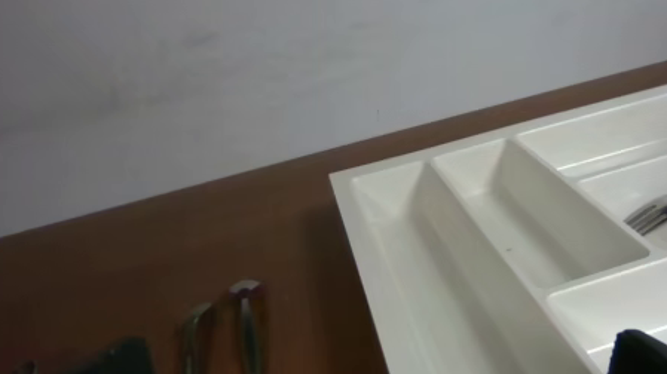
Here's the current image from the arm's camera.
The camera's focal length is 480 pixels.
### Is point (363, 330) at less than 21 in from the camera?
Yes.

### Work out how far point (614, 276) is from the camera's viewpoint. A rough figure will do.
10 in.

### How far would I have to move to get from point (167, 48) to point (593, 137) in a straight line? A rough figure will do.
18 in.

